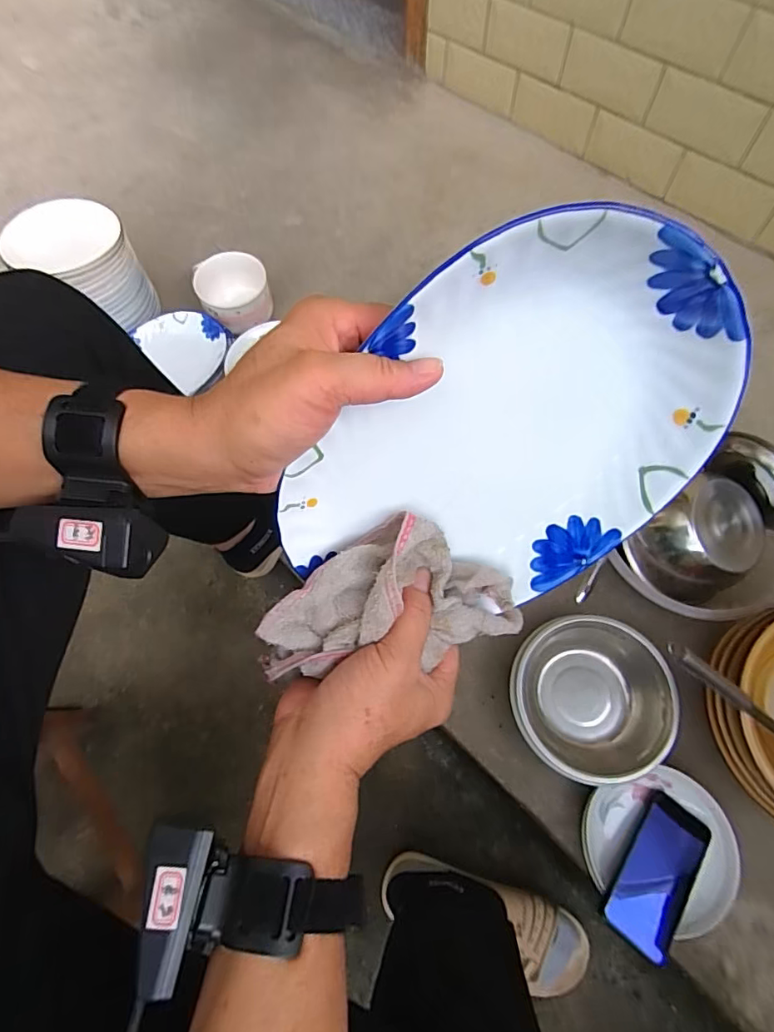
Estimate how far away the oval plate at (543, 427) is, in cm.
28.4
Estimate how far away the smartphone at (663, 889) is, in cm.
58.0
